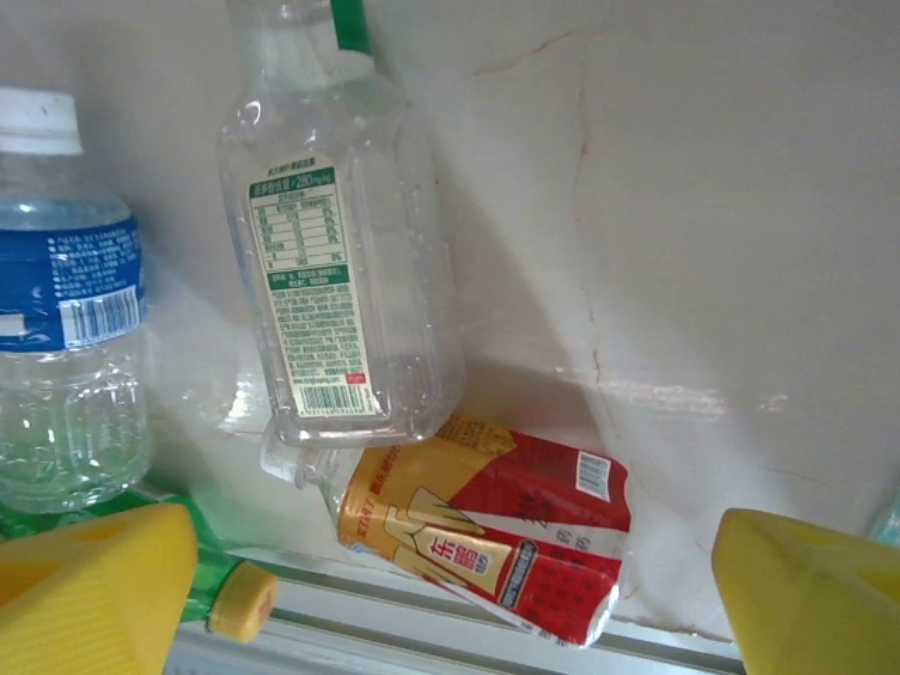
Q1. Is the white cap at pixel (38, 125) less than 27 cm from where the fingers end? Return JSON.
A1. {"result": true}

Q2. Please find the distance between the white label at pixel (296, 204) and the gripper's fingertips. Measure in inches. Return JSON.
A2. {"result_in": 4}

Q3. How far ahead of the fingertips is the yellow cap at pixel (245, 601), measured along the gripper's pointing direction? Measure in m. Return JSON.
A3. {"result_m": 0.09}

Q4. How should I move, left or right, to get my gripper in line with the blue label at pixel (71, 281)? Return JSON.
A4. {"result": "left"}

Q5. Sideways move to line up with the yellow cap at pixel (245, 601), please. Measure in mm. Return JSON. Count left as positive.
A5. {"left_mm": 90}

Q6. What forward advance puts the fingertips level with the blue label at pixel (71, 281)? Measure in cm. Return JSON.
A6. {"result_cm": 11}

